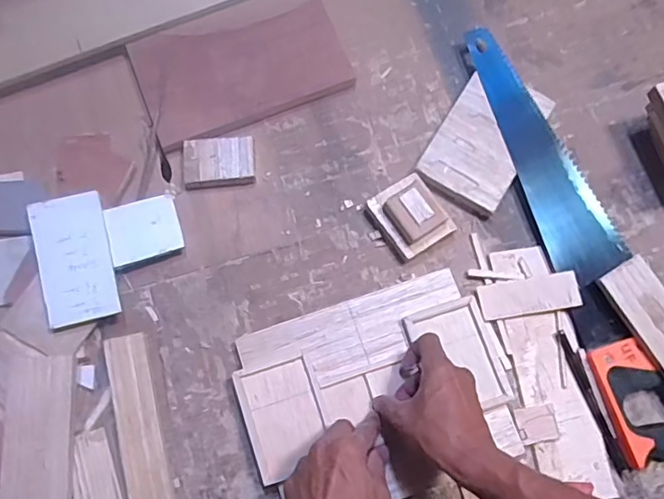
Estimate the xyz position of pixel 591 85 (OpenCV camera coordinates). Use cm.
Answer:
(31.4, -19.8, 67.1)

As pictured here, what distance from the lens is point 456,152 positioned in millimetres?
622

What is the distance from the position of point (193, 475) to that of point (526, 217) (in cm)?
45.2

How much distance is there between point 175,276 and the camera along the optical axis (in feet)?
1.96

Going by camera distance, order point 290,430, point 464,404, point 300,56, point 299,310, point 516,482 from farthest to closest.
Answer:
point 300,56
point 299,310
point 290,430
point 464,404
point 516,482

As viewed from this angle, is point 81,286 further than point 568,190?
No

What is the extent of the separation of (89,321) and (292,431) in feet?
0.78

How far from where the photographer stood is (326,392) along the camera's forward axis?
1.784 ft

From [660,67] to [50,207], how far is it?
0.73 m

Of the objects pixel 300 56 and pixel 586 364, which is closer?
pixel 586 364

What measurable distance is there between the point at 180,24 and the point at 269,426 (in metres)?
0.48

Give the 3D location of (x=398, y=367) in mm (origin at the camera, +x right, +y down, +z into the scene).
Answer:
(68, 121, 553)

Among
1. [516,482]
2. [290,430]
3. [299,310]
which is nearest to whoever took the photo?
[516,482]

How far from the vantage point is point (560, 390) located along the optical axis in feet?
1.86

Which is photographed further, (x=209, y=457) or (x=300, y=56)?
(x=300, y=56)

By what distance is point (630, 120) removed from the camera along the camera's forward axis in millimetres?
657

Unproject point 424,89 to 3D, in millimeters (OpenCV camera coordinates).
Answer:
(112, -193, 664)

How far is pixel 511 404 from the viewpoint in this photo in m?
0.57

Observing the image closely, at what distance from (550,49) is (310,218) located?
14.40 inches

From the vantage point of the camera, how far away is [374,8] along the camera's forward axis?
69.1 centimetres

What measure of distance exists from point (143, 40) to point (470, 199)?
0.43 metres

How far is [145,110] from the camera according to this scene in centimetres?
63.1

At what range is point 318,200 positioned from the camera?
62.2 centimetres
